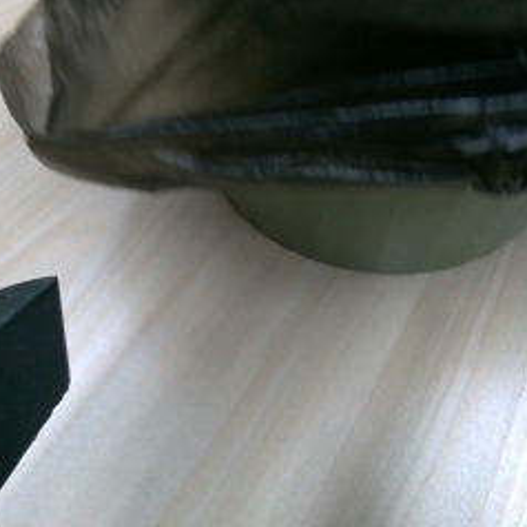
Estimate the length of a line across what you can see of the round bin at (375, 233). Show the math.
True size ≈ 10.7 cm
Opposite edges: (257, 230), (519, 230)
Apparent size = 519 − 257 = 262 px
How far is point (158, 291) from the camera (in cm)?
19.9
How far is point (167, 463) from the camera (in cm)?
16.3
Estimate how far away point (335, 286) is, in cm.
19.7
